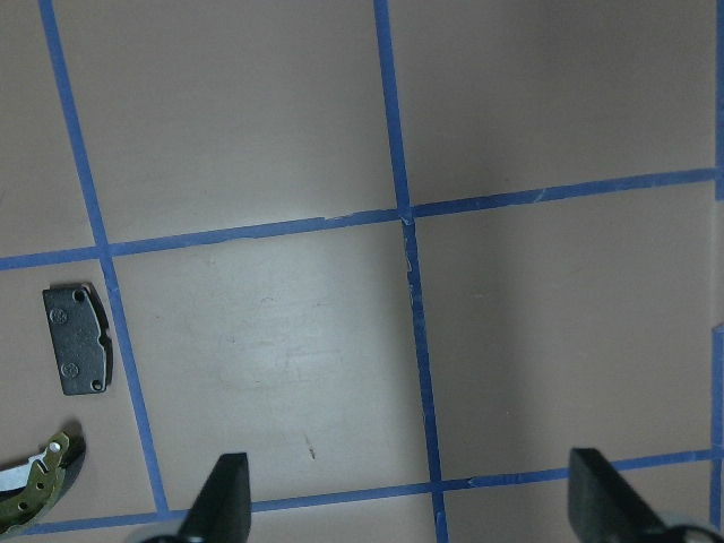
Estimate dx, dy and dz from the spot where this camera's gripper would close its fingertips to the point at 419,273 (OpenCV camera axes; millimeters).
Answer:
(31, -58, 257)

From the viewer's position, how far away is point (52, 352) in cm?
43.3

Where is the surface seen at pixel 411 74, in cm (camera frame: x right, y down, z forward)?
(3.4, -14.7, 38.7)

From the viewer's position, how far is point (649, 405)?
0.439 meters

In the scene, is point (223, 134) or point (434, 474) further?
point (434, 474)

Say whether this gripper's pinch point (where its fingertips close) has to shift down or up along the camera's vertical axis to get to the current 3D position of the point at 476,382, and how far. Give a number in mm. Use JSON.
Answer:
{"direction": "down", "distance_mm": 33}

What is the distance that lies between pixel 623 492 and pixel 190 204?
36.3 centimetres

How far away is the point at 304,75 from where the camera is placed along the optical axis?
1.273ft

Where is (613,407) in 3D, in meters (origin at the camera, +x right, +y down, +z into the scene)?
(0.208, 0.112, 0.439)

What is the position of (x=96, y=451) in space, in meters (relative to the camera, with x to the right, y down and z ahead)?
(-0.231, 0.154, 0.451)

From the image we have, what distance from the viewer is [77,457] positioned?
0.443 m

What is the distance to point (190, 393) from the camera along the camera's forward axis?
17.30 inches

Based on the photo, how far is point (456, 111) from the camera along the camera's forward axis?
0.392 metres

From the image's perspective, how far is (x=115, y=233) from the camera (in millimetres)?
413

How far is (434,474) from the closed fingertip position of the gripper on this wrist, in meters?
0.319

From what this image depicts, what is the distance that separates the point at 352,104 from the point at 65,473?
379 millimetres

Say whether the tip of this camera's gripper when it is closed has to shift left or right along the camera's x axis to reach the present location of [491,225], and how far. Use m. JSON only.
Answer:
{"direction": "right", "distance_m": 0.086}

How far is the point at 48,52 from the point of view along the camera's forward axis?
15.19 inches

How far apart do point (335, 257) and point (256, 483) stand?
0.212 meters

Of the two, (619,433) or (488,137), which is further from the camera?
(619,433)

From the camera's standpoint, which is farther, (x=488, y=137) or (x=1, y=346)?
(x=1, y=346)

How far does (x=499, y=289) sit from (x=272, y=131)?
0.215 m

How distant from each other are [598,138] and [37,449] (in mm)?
527

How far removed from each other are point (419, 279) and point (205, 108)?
0.209m

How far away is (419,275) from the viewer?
41.8cm
